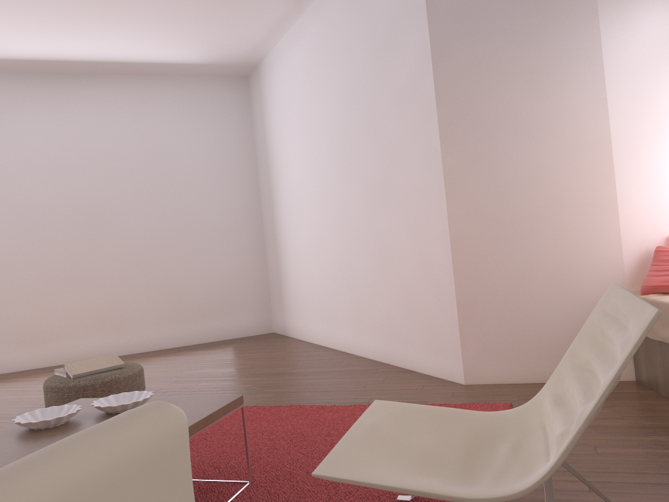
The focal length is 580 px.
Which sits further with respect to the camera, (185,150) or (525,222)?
(185,150)

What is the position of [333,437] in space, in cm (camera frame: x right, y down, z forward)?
(0, 95, 294)

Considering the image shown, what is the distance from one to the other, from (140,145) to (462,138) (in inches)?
173

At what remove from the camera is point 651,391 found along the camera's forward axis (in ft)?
10.5

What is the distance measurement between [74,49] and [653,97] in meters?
5.24

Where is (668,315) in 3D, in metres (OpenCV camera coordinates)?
(1.68, 0.32, 2.90)

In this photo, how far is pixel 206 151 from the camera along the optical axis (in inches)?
279

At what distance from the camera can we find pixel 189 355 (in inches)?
241

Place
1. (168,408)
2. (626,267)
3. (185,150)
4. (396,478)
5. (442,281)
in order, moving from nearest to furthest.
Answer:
(168,408) → (396,478) → (626,267) → (442,281) → (185,150)

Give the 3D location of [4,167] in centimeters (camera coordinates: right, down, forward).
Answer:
(-358, -90, 629)

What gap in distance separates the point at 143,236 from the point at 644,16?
213 inches

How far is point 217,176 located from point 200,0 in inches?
95.7

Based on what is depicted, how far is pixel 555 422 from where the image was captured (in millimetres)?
1691

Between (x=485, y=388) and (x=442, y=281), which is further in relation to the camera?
(x=442, y=281)

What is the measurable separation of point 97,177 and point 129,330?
5.87 feet

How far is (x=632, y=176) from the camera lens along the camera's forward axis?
3445 mm

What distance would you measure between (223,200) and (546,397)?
5.74 metres

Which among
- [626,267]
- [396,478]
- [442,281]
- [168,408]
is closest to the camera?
[168,408]

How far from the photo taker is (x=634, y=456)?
2.35m

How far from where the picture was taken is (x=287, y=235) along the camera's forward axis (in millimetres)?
6532

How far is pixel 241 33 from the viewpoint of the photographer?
19.3ft

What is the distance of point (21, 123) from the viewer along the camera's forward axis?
6.36 m

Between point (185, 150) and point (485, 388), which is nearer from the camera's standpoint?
point (485, 388)
